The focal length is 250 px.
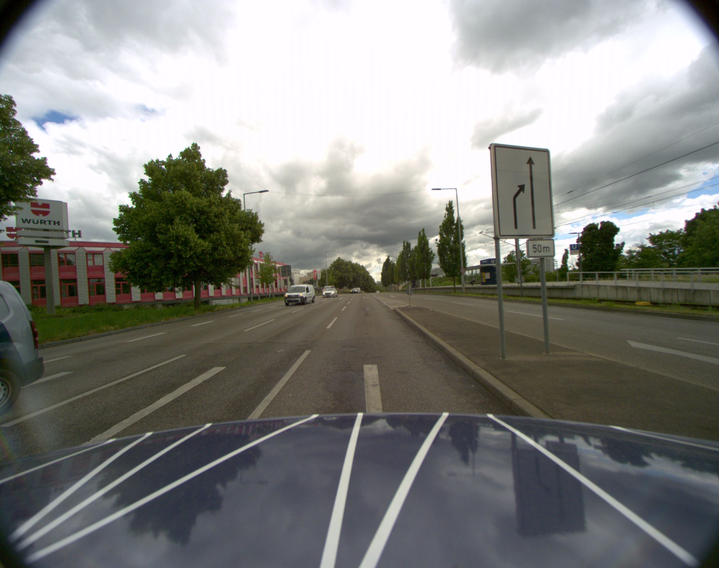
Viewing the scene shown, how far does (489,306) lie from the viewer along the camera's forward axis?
49.8ft

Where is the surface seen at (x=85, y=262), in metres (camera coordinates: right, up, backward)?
(-30.62, 2.74, -28.10)

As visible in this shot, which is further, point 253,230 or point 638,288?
point 253,230

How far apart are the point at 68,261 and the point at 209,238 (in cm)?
2358

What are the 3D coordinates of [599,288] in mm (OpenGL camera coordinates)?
(16740, -105, -17710)

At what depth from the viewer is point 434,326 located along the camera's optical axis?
8432 mm

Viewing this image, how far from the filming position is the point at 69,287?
27.5m

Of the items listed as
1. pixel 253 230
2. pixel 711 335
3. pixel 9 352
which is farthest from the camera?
pixel 253 230

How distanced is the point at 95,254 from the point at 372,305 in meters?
32.9

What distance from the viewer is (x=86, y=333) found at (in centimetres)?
976

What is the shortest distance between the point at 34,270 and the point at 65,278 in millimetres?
2604

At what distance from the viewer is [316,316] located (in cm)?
1337

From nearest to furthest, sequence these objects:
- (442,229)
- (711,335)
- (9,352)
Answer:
(9,352) < (711,335) < (442,229)

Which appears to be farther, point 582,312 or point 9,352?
point 582,312

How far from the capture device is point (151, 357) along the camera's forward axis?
20.9 ft

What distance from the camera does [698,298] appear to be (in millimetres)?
12776

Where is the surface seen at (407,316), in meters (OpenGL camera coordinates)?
(2.04, -1.27, -11.01)

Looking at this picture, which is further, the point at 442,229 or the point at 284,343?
the point at 442,229

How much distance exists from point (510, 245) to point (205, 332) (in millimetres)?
10426

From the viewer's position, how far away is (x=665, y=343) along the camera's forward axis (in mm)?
5875

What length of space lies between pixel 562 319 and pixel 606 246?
155 ft

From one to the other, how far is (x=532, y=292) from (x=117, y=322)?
99.0ft

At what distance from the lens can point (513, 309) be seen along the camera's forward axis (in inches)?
517
